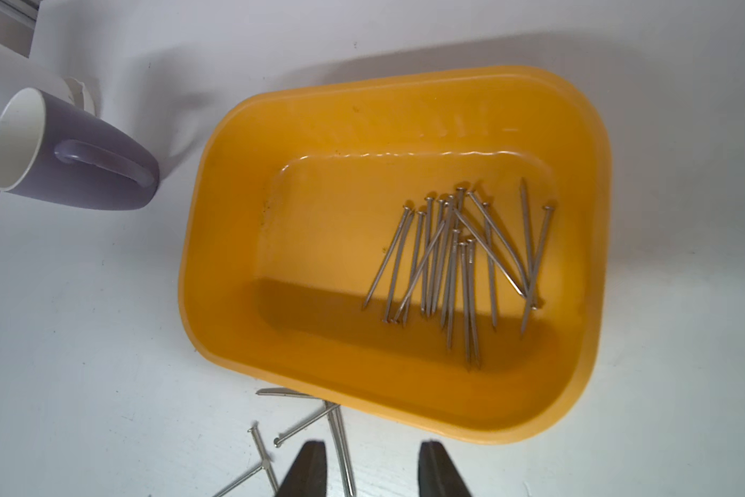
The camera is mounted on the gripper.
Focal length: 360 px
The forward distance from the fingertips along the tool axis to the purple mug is 21.2 cm.
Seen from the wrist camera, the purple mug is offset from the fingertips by 23.9 cm to the left.
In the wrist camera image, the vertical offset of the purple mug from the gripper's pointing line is 2.7 cm up.
